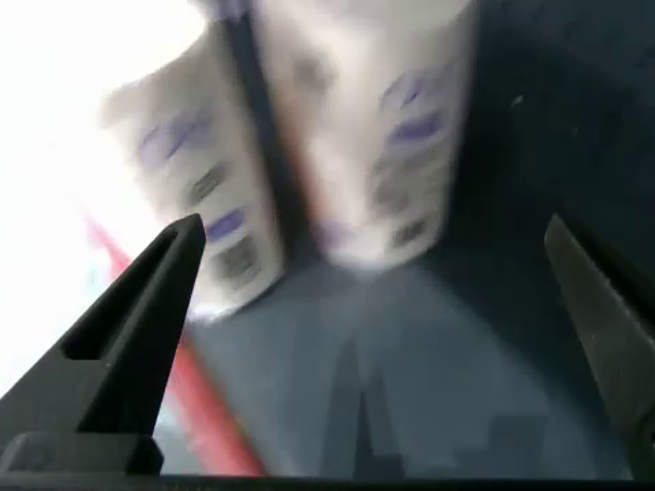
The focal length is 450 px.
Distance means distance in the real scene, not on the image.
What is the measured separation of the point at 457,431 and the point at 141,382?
18.3 centimetres

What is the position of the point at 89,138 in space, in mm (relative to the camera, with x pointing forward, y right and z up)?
(158, -83, 37)

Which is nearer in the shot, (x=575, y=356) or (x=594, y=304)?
(x=594, y=304)

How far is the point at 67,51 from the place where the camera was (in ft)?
0.50

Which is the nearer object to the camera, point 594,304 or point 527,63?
point 594,304

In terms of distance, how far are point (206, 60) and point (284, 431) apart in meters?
0.17

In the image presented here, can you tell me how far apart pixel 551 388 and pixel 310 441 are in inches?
5.07

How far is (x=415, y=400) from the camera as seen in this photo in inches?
9.14

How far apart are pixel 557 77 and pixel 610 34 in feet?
0.14

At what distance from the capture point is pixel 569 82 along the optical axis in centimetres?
33.0

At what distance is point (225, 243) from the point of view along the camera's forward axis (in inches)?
8.73

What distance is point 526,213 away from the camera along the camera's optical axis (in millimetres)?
301

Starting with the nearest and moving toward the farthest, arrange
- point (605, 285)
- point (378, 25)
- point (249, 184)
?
point (605, 285), point (378, 25), point (249, 184)

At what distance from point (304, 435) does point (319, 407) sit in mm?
16

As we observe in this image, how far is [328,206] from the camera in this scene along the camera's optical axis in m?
0.25

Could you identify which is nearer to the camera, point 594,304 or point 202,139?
point 594,304

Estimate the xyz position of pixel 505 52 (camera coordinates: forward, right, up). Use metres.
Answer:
(0.361, 0.146, 0.158)

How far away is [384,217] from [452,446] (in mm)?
118

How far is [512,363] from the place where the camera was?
242mm

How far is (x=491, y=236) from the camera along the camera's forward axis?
293 millimetres

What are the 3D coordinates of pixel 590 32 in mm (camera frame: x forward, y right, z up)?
(310, 186, 151)

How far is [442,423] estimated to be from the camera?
0.22 m

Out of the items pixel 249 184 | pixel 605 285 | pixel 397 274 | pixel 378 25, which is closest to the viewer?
pixel 605 285
